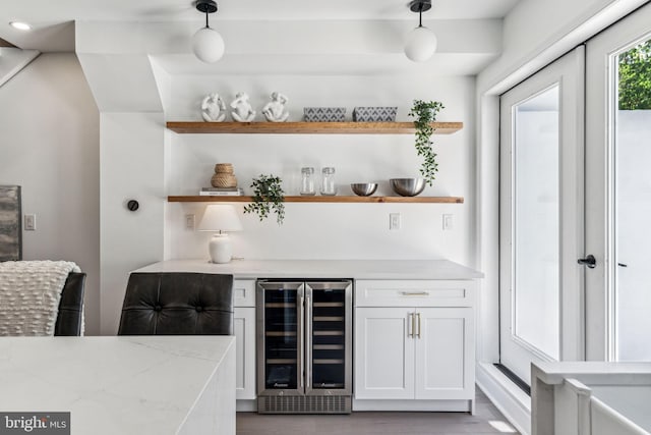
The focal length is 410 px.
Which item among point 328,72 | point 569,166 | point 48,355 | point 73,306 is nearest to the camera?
point 48,355

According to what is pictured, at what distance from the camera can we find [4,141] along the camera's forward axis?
3072 millimetres

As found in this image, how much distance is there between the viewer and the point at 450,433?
2303 millimetres

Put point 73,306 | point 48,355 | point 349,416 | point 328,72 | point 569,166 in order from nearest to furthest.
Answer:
point 48,355
point 73,306
point 569,166
point 349,416
point 328,72

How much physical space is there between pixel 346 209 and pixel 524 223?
47.6 inches

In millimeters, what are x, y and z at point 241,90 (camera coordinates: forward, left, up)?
(3055, 626, 949)

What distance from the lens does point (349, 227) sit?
121 inches

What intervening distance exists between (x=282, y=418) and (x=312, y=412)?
7.4 inches

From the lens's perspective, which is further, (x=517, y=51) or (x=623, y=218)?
(x=517, y=51)

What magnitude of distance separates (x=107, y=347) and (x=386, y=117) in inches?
90.2

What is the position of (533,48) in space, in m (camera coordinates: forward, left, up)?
(2.22, -1.13, 0.92)

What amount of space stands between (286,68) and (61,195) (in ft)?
6.38

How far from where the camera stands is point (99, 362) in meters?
1.11

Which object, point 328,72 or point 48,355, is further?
point 328,72

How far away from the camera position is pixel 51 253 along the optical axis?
3102 mm

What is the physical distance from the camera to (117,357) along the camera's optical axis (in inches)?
45.6

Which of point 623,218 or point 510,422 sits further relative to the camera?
point 510,422

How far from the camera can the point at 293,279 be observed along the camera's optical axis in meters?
2.50

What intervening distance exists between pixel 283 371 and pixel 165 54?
213 centimetres

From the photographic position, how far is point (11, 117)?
3.07 metres

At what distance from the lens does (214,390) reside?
3.49 ft

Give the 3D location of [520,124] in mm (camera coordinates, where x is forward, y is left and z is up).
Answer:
(2672, -1272, 604)

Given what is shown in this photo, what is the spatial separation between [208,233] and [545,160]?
232 cm
